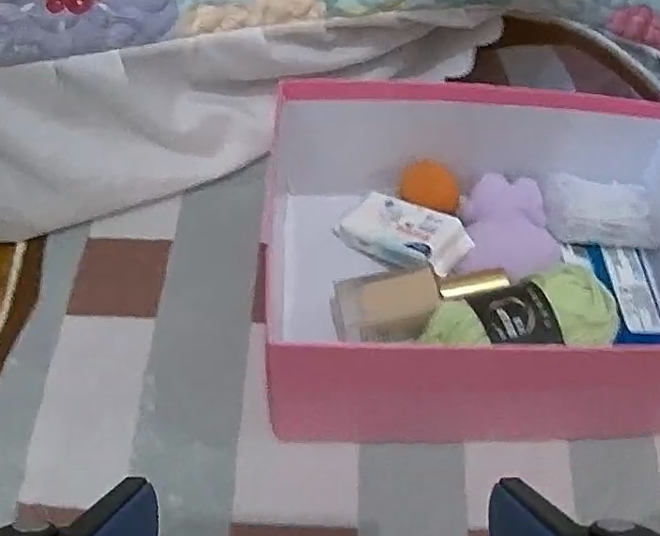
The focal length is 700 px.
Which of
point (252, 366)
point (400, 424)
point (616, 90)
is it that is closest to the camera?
point (400, 424)

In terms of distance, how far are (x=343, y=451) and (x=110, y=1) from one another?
31.8cm

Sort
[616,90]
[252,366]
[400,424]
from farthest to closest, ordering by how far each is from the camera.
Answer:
1. [616,90]
2. [252,366]
3. [400,424]

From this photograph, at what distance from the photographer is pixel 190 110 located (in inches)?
19.09

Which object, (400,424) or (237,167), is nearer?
(400,424)

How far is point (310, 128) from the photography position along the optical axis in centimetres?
46.4

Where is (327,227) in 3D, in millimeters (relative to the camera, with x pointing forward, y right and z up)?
(499, -2, 29)

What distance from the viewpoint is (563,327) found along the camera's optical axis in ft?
1.22

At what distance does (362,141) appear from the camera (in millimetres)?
476

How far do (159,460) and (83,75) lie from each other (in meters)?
0.26

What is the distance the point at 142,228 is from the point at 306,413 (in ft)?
0.68

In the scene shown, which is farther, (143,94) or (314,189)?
(314,189)

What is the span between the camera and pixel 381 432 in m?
0.39

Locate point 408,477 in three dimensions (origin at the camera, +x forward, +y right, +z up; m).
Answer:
(0.387, 0.046, -0.119)

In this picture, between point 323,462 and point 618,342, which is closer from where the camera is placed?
point 323,462

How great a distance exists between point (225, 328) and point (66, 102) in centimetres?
18.8

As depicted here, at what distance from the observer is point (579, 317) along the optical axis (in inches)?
14.62

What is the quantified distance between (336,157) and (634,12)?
231 mm

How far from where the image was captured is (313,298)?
46.1cm

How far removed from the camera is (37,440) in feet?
1.27

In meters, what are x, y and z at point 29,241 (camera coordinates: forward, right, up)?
(0.485, -0.221, 0.022)

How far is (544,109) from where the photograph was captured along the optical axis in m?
0.45

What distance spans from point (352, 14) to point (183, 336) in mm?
251
